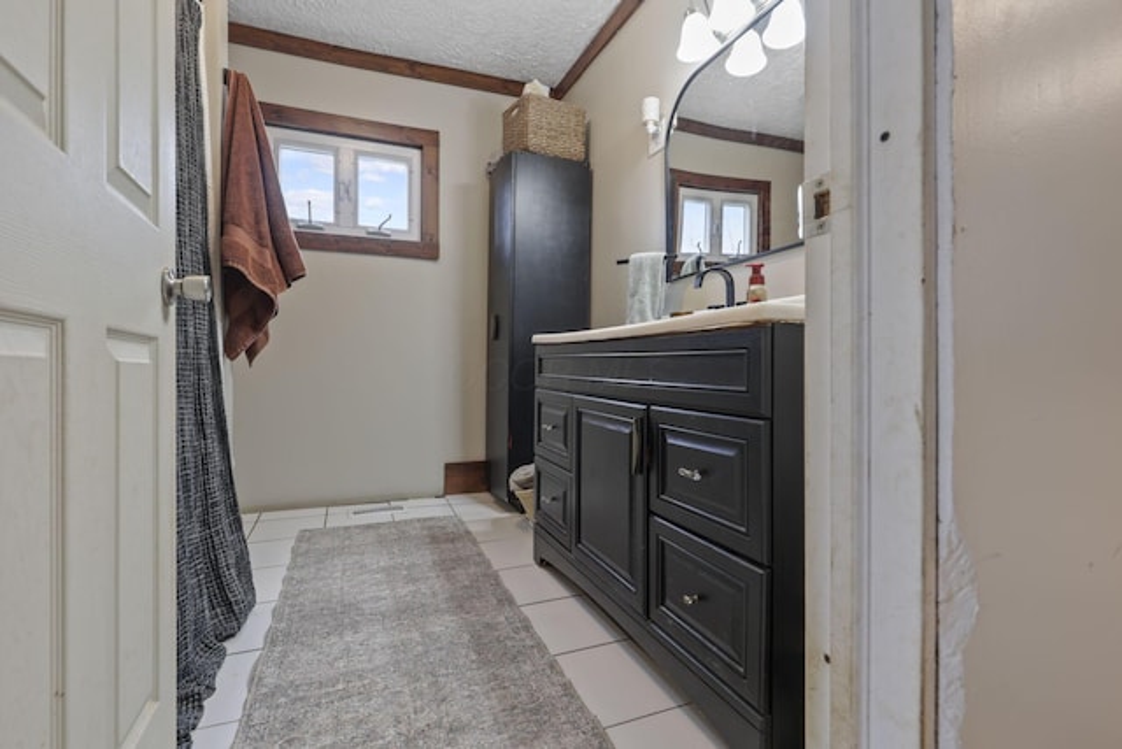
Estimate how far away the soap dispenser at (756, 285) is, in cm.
155.4
